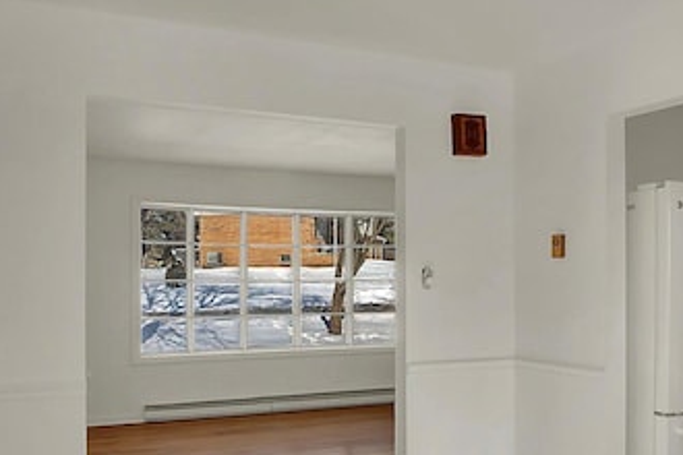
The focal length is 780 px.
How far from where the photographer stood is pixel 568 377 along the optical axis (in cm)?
384

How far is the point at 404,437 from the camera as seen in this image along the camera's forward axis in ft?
13.1

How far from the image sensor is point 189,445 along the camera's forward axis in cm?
647

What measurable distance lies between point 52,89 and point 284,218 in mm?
5050

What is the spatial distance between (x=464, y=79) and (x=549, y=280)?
119cm

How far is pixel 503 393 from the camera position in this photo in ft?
13.8

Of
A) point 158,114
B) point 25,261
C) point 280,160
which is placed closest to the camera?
point 25,261

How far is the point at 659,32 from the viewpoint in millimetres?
3370

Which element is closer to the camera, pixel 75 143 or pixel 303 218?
pixel 75 143

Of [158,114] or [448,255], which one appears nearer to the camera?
[448,255]

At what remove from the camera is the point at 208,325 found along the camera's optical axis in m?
8.09

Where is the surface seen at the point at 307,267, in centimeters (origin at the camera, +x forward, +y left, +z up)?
(853, 36, -45)

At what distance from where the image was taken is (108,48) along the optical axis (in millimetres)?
3530

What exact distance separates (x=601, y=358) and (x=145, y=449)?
410 centimetres

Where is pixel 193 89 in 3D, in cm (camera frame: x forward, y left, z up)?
(365, 67, 62)

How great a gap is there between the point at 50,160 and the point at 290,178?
499 centimetres

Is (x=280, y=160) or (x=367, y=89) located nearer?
(x=367, y=89)

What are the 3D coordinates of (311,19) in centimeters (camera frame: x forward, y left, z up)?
(353, 13, 92)

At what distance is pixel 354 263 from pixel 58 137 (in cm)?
553

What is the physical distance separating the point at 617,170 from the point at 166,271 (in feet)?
17.5

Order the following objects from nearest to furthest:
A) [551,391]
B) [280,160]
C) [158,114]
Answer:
[551,391] → [158,114] → [280,160]

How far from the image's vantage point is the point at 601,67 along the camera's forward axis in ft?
12.1

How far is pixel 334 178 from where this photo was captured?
8549mm
